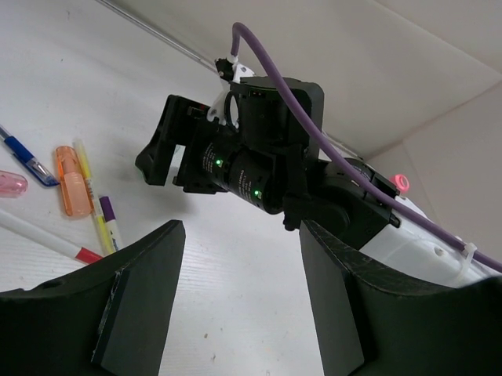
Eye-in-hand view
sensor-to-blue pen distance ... 31.4 cm
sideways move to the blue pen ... Left 23.1 cm
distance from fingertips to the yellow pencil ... 25.4 cm
